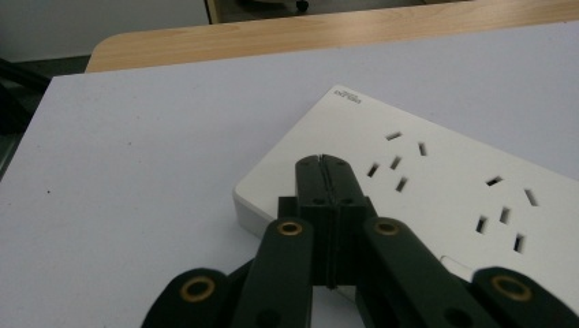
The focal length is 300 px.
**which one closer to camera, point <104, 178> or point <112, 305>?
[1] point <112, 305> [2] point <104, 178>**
[1]

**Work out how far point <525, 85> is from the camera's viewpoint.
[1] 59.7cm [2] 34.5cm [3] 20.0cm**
[3]

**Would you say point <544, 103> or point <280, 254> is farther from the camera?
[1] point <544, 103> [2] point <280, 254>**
[1]

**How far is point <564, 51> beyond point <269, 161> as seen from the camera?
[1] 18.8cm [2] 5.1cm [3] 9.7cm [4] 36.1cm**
[3]

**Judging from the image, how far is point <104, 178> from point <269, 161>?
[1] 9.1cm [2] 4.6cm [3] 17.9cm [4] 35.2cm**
[1]

